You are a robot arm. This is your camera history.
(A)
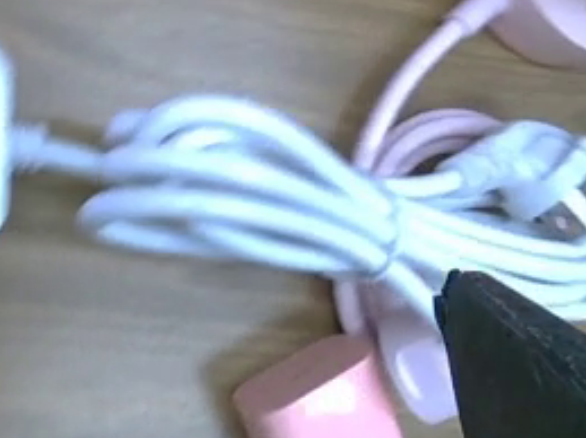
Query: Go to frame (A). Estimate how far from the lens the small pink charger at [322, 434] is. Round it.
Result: 25 cm.
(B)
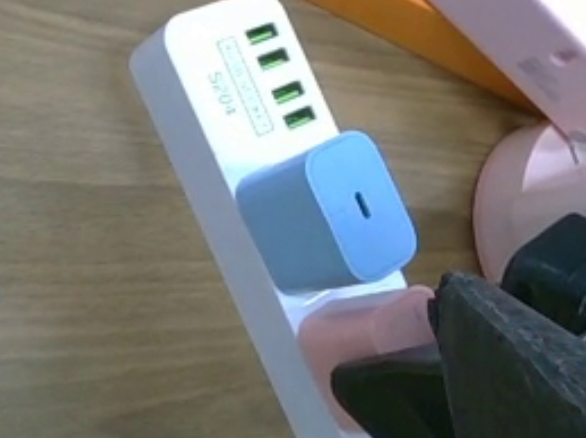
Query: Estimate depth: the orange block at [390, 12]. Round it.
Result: 34 cm.
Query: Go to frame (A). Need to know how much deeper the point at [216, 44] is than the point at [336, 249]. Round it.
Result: 4 cm.
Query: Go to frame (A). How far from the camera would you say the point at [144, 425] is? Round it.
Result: 26 cm.
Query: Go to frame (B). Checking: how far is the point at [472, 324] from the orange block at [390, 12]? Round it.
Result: 23 cm.
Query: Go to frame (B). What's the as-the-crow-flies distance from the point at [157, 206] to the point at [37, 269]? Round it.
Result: 5 cm.
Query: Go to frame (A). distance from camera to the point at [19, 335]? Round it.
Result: 24 cm.
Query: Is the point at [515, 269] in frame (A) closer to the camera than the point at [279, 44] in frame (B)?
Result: Yes.
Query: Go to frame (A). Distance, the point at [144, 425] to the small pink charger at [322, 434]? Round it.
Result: 5 cm.
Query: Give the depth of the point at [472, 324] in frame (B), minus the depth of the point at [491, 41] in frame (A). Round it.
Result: -17 cm.
